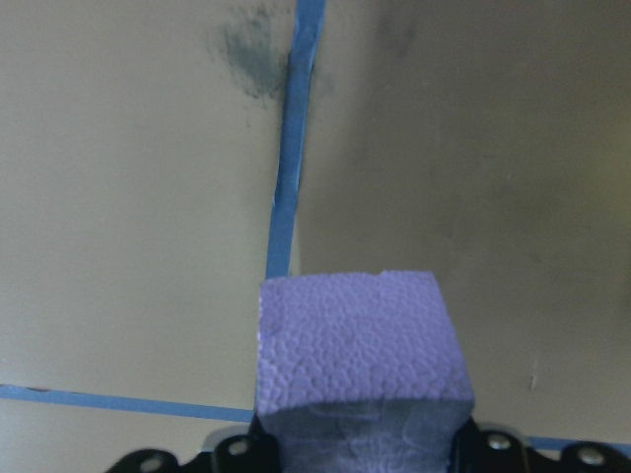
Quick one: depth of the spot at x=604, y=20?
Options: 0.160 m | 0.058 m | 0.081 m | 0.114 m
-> 0.160 m
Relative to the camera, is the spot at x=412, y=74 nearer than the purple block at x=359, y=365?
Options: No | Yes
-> No
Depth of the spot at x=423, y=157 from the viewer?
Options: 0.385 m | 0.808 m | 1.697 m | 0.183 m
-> 0.183 m
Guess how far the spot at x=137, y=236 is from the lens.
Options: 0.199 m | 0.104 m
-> 0.199 m
